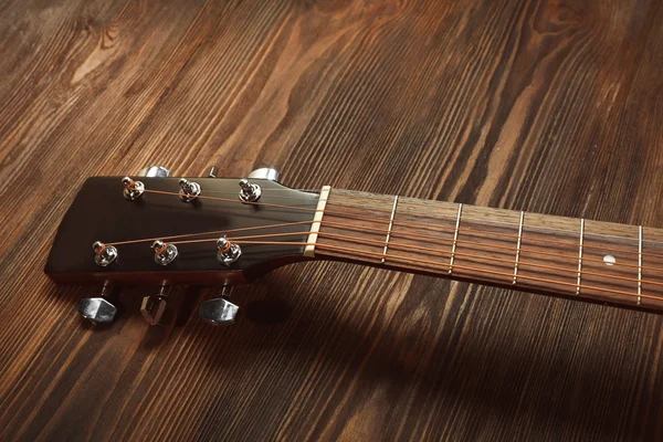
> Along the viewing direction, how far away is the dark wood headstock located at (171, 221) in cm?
54.2
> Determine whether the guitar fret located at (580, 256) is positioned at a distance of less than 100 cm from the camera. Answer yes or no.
Yes
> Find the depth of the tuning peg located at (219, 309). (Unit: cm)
53.5
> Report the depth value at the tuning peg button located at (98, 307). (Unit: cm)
55.6
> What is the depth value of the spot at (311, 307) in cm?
56.7
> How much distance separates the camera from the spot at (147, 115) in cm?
63.4
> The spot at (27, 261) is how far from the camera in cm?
59.4
